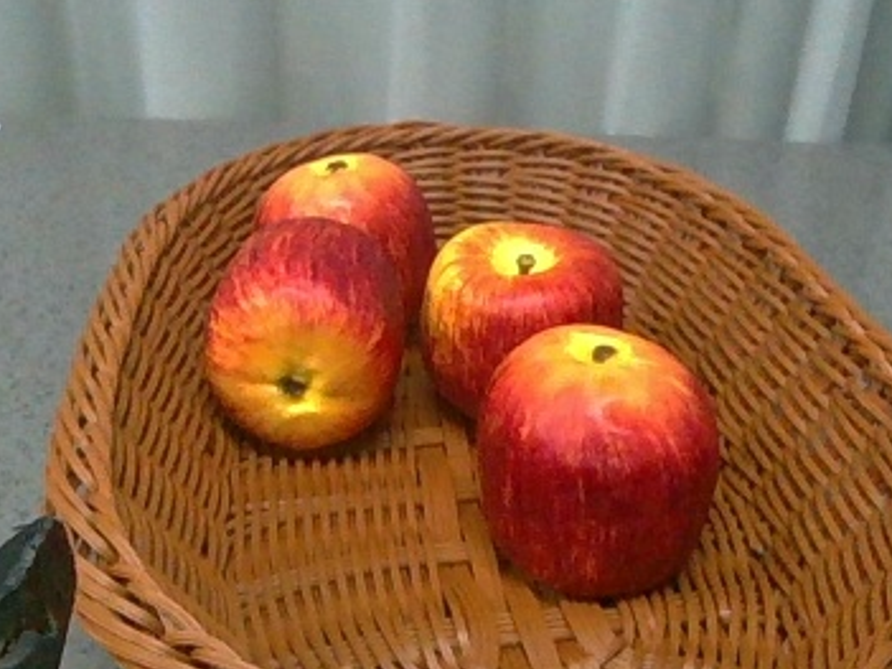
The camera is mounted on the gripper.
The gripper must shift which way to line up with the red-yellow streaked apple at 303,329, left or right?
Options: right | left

left

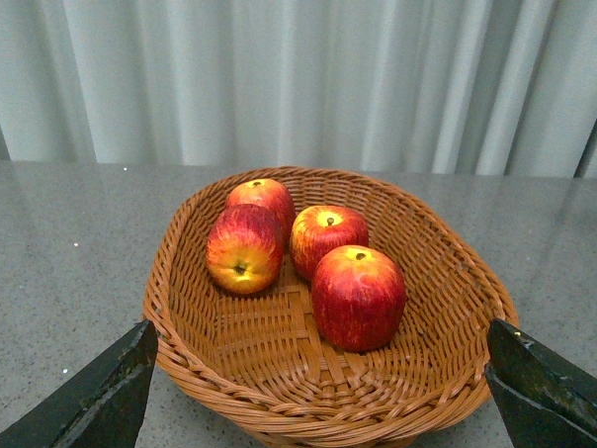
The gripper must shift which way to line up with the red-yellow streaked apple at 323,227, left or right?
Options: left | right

right

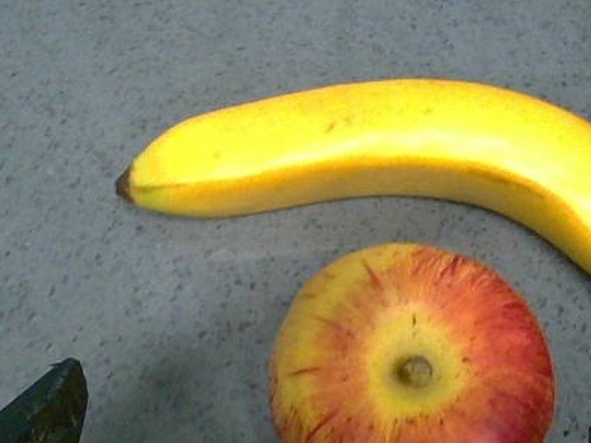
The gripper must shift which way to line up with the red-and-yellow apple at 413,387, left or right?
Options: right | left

right

